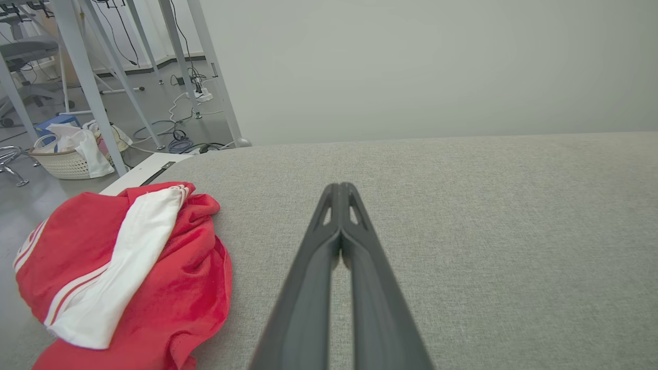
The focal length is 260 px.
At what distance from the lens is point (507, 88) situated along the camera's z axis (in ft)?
1.907

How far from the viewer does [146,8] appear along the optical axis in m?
2.408

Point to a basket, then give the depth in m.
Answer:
(69, 161), 1.041 m

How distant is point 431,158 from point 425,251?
0.177 meters

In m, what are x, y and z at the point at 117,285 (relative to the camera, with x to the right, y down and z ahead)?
(-0.164, 0.078, 0.199)

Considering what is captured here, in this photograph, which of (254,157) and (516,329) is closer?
(516,329)

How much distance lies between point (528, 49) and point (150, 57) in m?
2.633

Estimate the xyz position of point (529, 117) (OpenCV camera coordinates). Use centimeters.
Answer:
(49.0, -16.4, 61.7)

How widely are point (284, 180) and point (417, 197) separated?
182 mm

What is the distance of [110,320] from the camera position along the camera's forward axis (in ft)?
0.603

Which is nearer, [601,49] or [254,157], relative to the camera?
[254,157]

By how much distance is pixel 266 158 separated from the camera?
1.446 feet

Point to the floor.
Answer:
(22, 215)

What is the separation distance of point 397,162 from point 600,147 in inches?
12.91

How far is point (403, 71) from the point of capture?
0.584 metres

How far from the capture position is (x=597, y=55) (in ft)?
1.683

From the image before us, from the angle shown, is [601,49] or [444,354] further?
[601,49]

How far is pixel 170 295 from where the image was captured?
0.216 metres

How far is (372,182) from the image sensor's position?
35.0 cm
